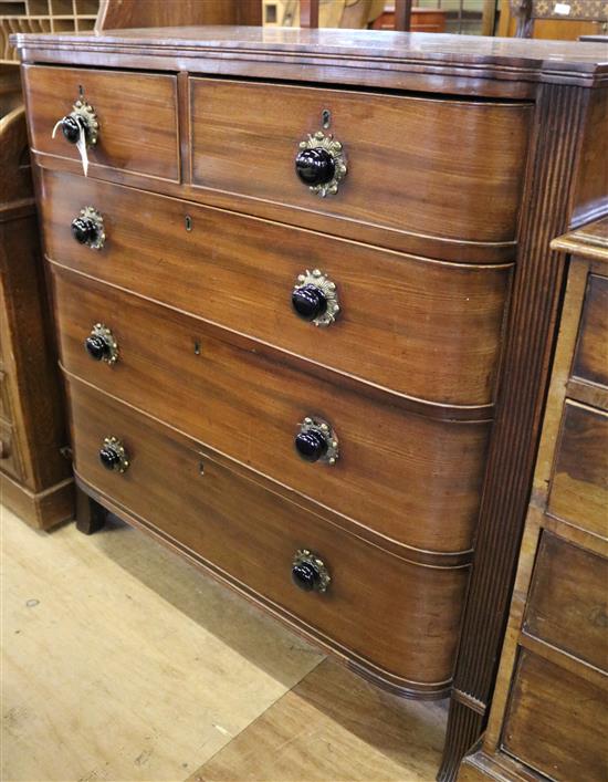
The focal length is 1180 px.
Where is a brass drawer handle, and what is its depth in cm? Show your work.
Position in the image: (321, 164)
Edges: (316, 132), (324, 197)
Span in the image = √((324 − 316)² + (197 − 132)²) = 65 px
Actual span ≈ 8.3 cm
Depth = focal length × actual span / span in the image = 1180 × 8.3 / 65 = 150.7 cm
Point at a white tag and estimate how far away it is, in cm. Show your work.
Position in the image: (79, 144)
Edges: (63, 118), (87, 170)
Span in the image = √((87 − 63)² + (170 − 118)²) = 57 px
Actual span ≈ 8.9 cm
Depth = focal length × actual span / span in the image = 1180 × 8.9 / 57 = 184.2 cm
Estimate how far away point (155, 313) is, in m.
1.88
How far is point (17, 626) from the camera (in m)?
2.11
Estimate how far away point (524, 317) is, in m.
1.48
